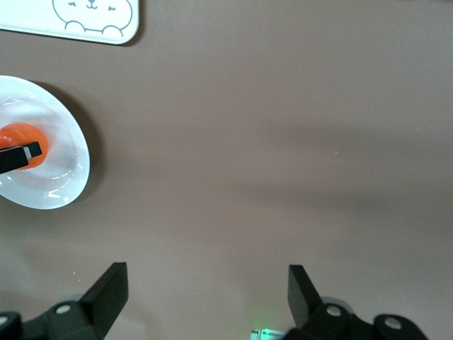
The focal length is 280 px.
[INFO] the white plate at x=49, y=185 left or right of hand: left
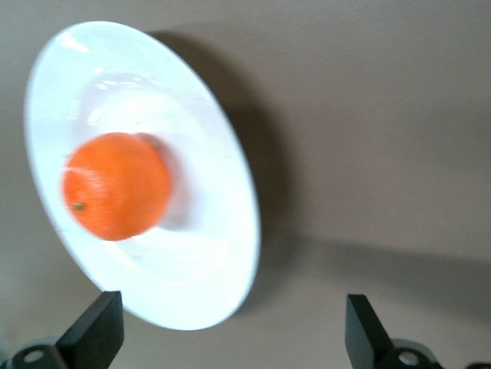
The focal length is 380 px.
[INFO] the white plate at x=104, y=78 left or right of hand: left
